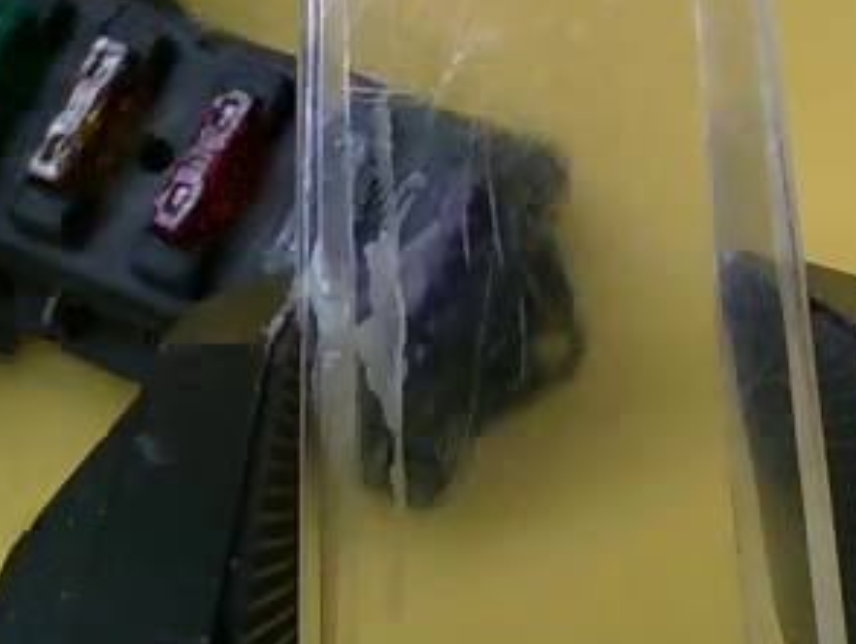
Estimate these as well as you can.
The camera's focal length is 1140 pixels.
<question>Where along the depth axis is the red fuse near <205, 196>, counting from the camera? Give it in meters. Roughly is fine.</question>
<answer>about 0.15 m</answer>
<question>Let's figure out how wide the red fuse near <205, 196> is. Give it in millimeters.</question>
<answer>about 10 mm</answer>
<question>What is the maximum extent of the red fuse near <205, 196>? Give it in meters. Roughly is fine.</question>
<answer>about 0.02 m</answer>
